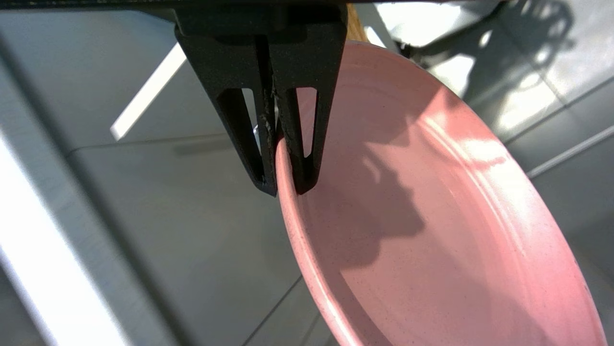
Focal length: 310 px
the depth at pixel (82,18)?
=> ~54.3 centimeters.
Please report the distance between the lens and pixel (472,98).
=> ~88.4 centimeters.
